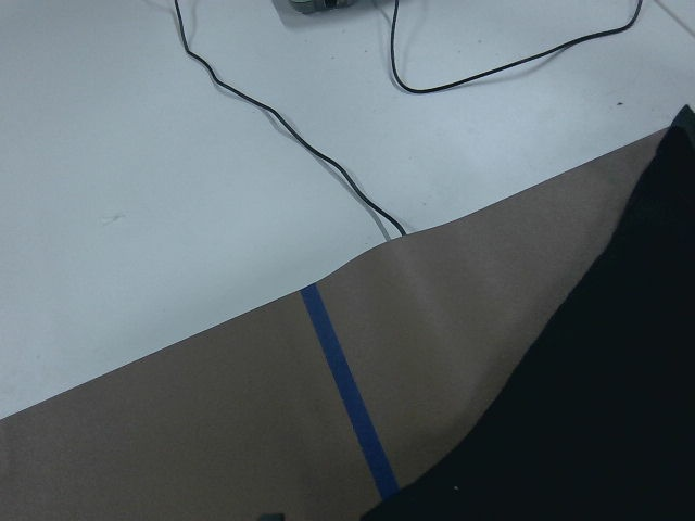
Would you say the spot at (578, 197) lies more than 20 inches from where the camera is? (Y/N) N
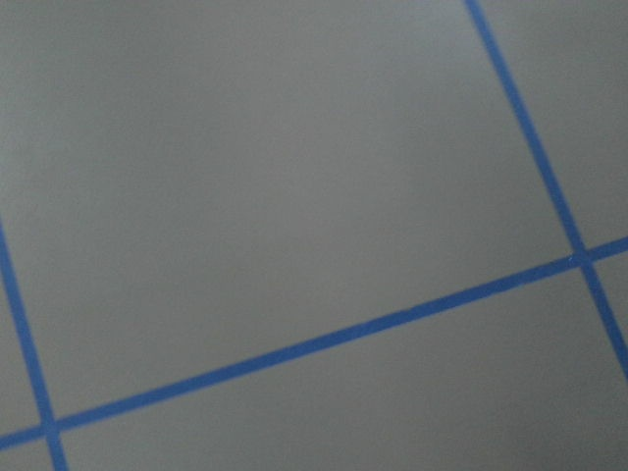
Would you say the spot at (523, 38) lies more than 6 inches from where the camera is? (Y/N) Y
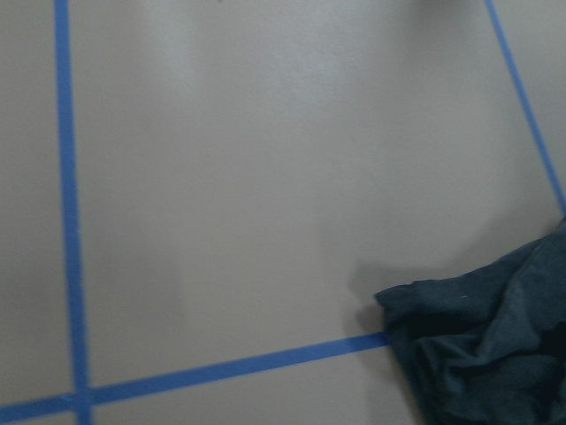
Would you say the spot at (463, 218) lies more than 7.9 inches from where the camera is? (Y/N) Y
